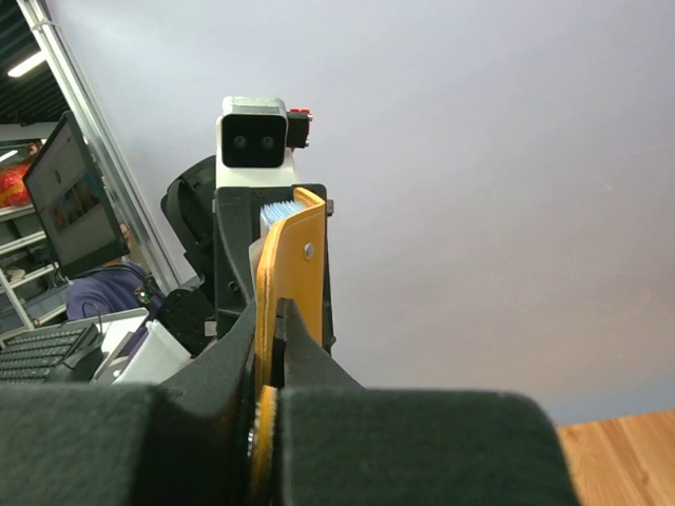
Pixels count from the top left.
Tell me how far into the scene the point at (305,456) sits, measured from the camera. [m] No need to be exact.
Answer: 0.03 m
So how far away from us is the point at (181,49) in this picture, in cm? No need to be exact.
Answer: 65 cm
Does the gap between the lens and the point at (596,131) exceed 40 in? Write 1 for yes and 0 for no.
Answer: 0
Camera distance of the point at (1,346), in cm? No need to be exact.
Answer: 371 cm
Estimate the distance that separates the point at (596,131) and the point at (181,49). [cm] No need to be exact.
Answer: 58 cm
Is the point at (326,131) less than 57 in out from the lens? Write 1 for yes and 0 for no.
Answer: 1
